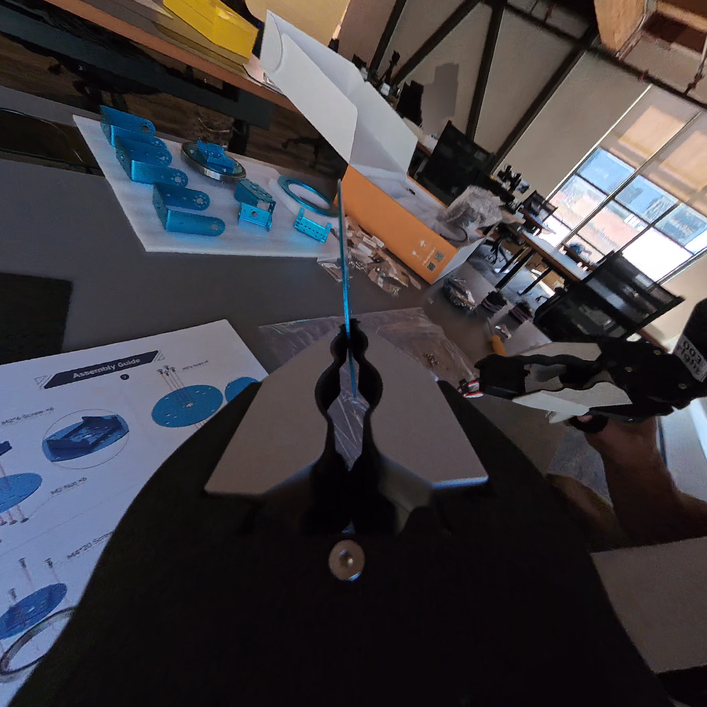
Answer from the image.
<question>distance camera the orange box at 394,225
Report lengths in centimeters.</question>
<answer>60.5 centimeters</answer>
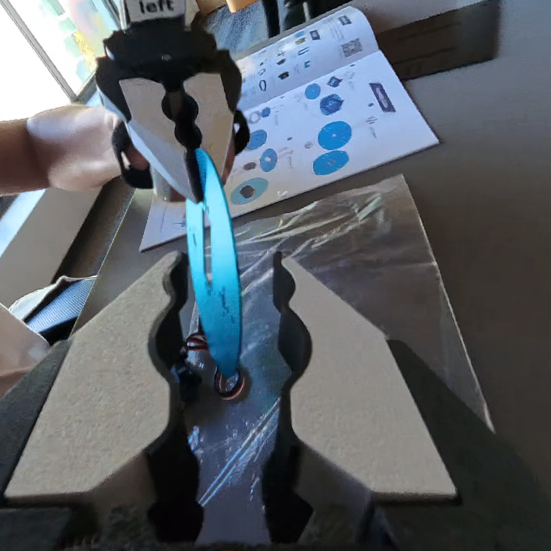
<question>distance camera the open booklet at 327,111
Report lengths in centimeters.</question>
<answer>44.9 centimeters</answer>
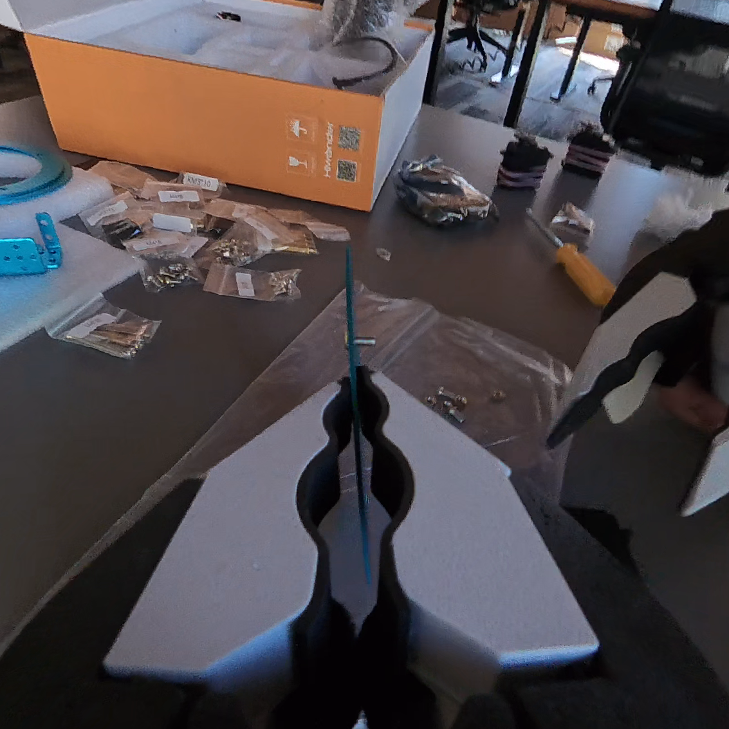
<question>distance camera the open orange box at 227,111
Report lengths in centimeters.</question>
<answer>43.6 centimeters</answer>
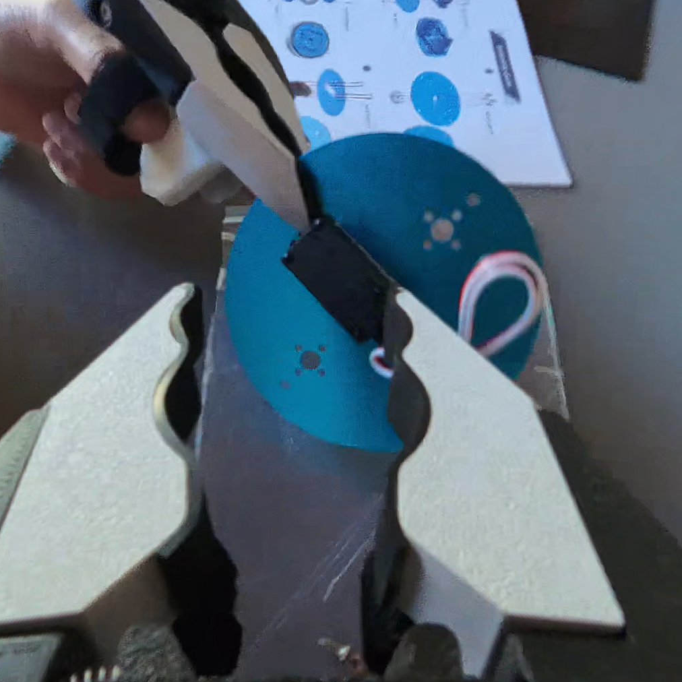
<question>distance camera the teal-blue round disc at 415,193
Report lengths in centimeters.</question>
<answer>20.1 centimeters</answer>
